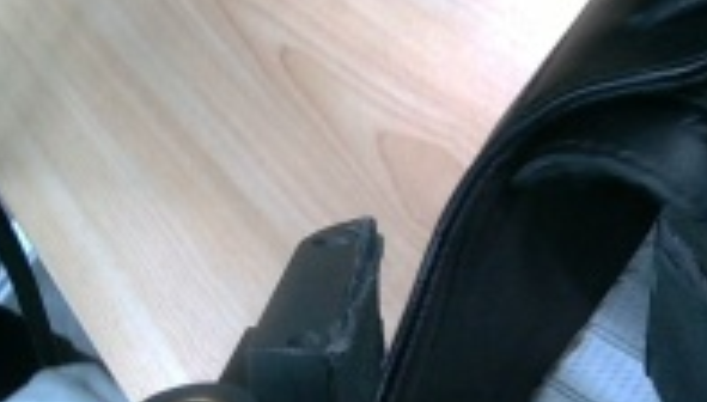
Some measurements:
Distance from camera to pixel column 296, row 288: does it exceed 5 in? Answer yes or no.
No.
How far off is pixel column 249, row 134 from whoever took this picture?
Approx. 11.3 in.
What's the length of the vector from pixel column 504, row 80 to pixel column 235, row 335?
Approx. 4.7 in.
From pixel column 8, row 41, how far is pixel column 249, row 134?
Approx. 6.3 in.
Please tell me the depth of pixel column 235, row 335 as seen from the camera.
Approx. 10.4 in.
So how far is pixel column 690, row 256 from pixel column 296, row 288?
Approx. 1.7 in.
